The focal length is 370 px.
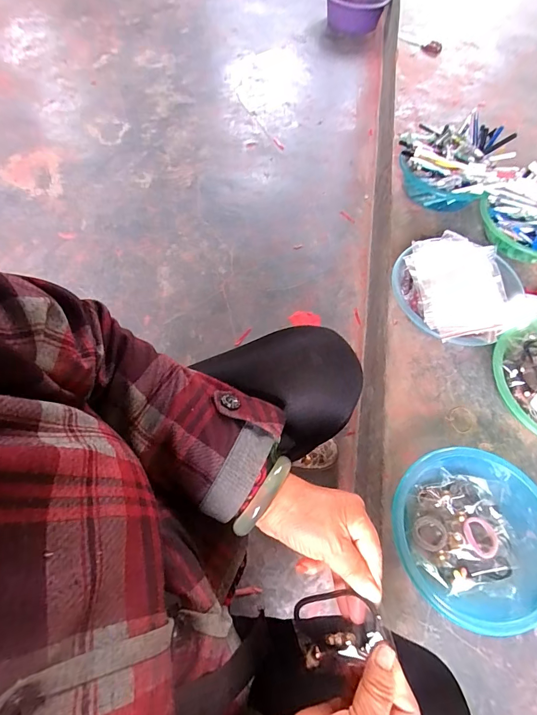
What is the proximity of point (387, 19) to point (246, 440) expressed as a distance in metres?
1.806

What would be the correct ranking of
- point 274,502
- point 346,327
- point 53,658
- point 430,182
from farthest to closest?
point 346,327 → point 430,182 → point 274,502 → point 53,658

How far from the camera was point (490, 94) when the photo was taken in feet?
3.557

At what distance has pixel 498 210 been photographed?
777 mm

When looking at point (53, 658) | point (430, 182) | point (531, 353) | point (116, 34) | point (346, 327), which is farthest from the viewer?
point (116, 34)

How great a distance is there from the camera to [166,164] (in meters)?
1.174

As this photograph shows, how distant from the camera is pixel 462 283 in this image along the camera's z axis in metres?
0.641

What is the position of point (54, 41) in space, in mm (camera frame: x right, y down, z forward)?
(-843, -1247, 1460)

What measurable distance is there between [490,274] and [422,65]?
86.7 cm

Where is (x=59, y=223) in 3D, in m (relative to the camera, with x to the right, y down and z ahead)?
(-0.621, -0.397, 1.097)

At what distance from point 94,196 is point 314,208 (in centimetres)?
66.1

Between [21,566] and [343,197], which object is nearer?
[21,566]

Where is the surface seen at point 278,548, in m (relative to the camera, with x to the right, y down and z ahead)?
(0.019, 0.373, 0.720)

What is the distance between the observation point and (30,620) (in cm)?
15.1

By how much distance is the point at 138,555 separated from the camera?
0.668ft

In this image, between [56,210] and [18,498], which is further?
[56,210]

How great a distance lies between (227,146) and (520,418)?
1.121 m

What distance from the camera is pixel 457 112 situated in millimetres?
1052

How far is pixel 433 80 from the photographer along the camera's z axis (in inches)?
43.21

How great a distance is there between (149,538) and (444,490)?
0.503 metres

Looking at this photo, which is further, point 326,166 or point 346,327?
point 326,166

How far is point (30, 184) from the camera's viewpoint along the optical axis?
116.3 cm

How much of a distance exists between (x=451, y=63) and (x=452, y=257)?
89.0cm
